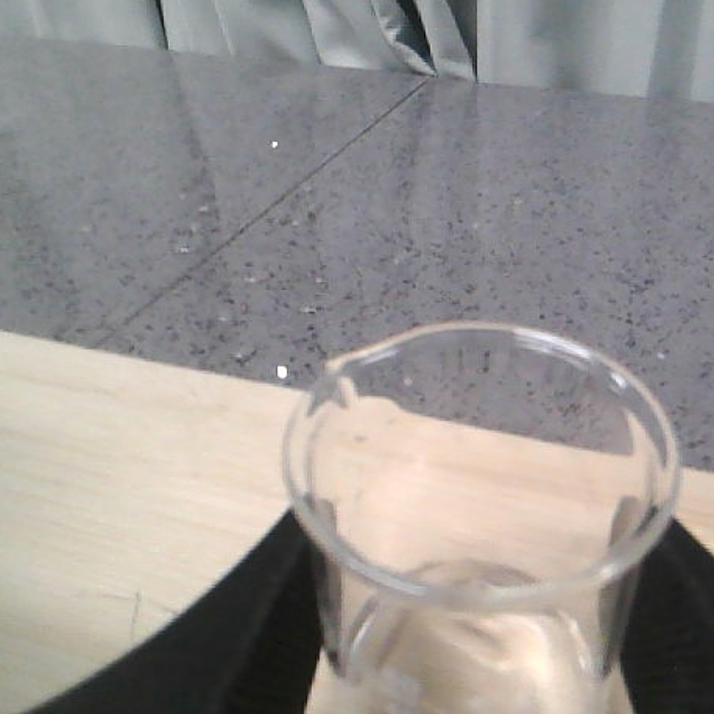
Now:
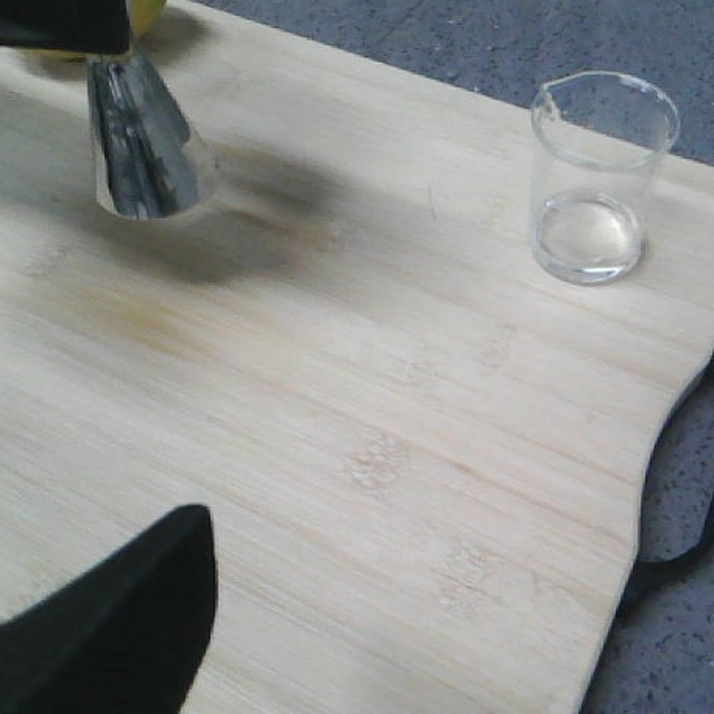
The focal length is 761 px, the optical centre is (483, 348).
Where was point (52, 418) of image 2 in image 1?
out of view
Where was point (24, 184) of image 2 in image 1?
out of view
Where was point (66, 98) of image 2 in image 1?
out of view
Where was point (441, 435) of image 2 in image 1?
out of view
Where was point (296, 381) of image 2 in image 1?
out of view
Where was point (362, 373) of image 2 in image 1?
out of view
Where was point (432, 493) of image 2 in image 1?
out of view
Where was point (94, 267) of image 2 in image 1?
out of view
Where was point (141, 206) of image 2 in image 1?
out of view
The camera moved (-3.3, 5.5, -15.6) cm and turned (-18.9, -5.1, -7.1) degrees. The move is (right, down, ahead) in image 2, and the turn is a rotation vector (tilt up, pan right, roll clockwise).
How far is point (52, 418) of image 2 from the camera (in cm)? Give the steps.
Same point in image 1: out of view, so can't triangulate
Depth by eye ≈ 25.2 cm
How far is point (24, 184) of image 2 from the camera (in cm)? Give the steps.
Same point in image 1: out of view, so can't triangulate
Depth by eye ≈ 30.9 cm
